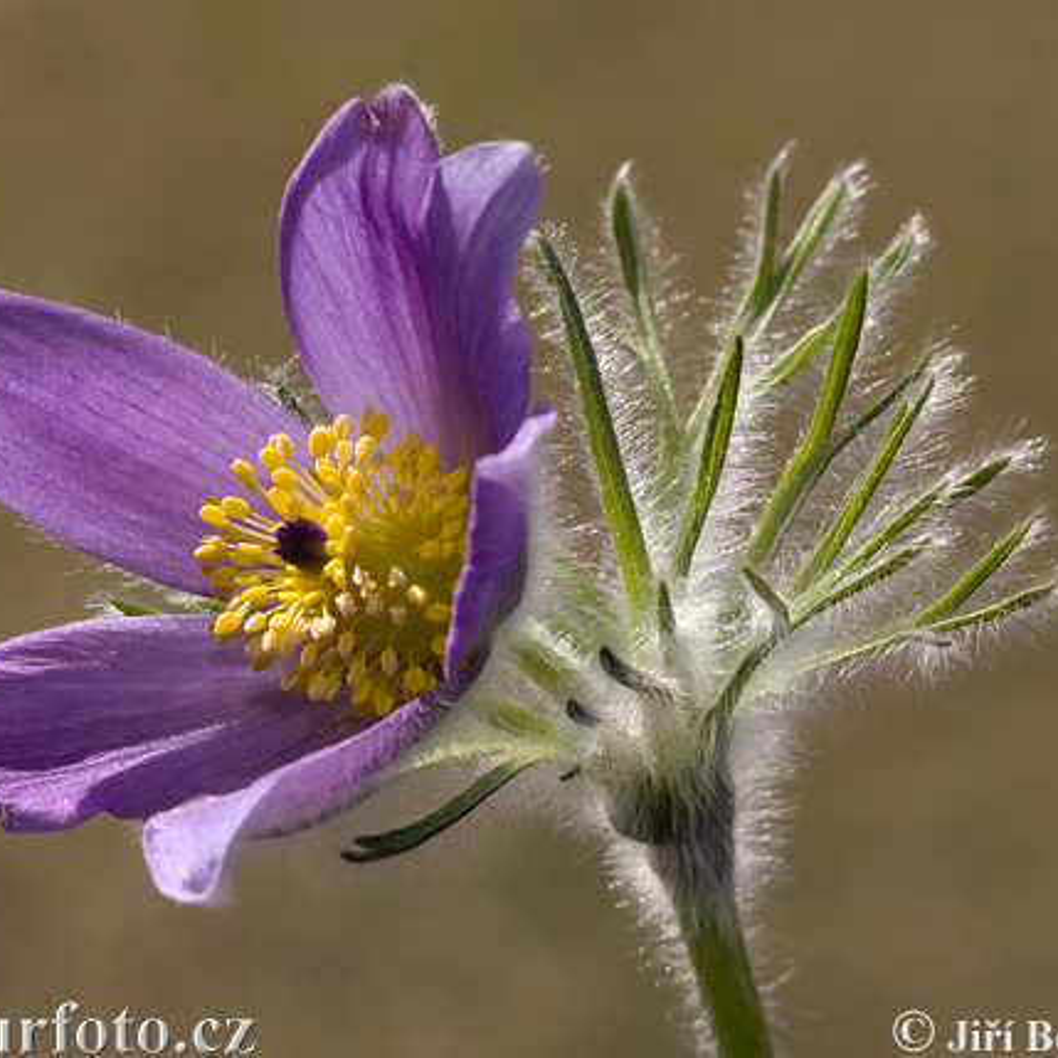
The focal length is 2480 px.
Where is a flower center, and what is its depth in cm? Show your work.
Position in the image: (341, 561)
Endpoints: (339, 415), (358, 713)
Apparent size = sqrt((358 - 339)^2 + (713 - 415)^2) = 299 px
True size ≈ 1.8 cm
Depth = focal length * true size / apparent size = 2480 * 1.8 / 299 = 14.9 cm
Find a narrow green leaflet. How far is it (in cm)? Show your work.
Position in the image: (602, 432)
Endpoints: (538, 235), (647, 610)
Apparent size = sqrt((647 - 538)^2 + (610 - 235)^2) = 391 px
True size ≈ 2.2 cm
Depth = focal length * true size / apparent size = 2480 * 2.2 / 391 = 14.0 cm
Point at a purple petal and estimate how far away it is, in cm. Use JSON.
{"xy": [70, 731], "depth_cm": 15.1}
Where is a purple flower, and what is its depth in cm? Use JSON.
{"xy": [228, 519], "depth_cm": 15.6}
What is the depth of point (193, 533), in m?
0.16
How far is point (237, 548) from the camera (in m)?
0.15
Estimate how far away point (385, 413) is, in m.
0.15
